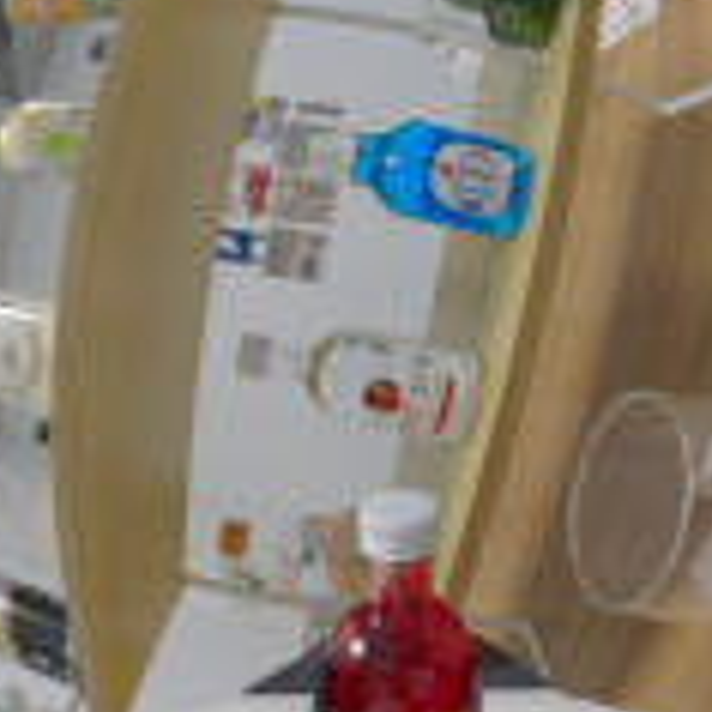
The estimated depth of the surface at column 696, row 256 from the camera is 0.30 metres.
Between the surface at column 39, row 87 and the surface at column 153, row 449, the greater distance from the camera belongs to the surface at column 39, row 87.
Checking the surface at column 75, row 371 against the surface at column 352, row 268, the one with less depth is the surface at column 75, row 371.
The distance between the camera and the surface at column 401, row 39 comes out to 1.82 metres.
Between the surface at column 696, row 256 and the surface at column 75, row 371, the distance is 0.36 metres.
